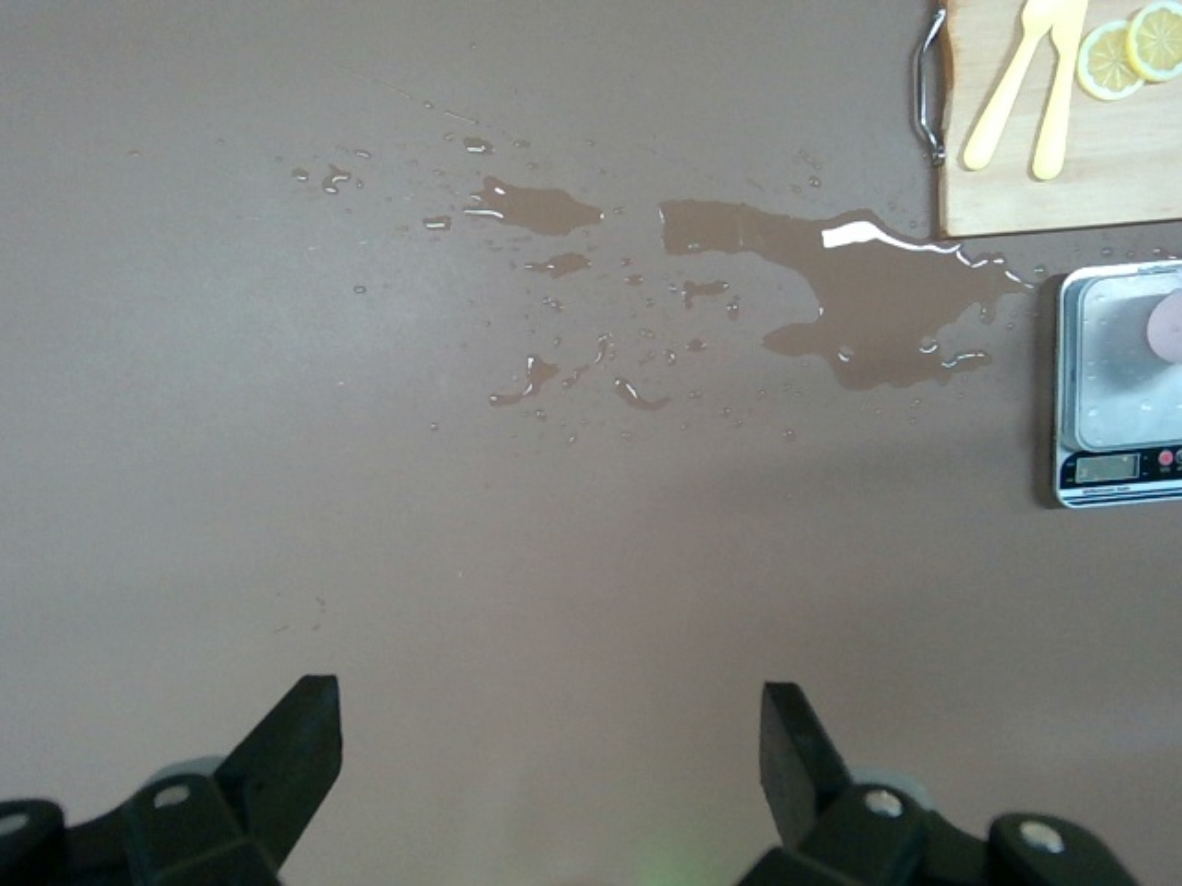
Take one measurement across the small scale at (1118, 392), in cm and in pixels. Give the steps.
Physical size ≈ 20.1 cm
Opposite edges: (1117, 266), (1117, 502)
Size in the image = 502 − 266 = 236 px
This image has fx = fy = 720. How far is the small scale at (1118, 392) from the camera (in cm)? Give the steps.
Depth = focal length × physical size / size in the image = 720 × 20.1 / 236 = 61.3 cm
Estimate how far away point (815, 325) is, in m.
0.604
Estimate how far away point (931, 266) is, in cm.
59.7
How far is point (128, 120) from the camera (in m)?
0.565
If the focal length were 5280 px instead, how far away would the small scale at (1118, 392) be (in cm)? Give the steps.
Depth = focal length × physical size / size in the image = 5280 × 20.1 / 236 = 449.7 cm
